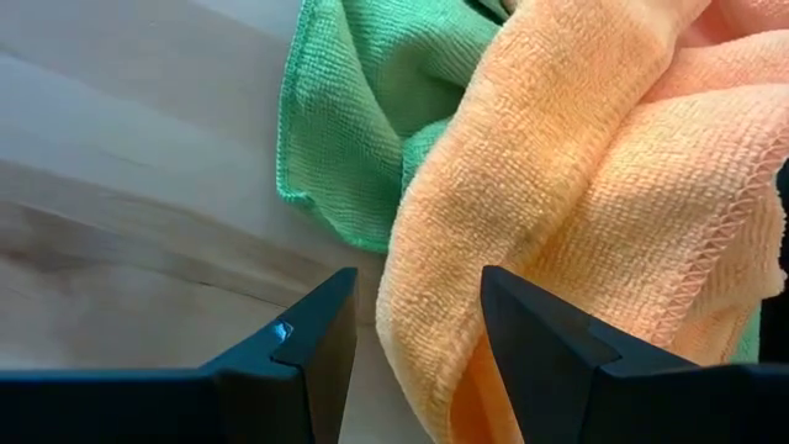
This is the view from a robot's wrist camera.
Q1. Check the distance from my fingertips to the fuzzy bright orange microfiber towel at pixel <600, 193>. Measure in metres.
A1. 0.054

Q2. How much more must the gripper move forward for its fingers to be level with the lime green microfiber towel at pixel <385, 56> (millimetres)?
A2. 64

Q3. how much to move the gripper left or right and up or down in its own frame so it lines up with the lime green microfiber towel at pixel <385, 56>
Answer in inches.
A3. left by 0.5, then up by 2.4

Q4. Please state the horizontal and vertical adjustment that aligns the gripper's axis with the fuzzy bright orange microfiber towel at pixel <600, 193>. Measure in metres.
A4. right by 0.047, then up by 0.024

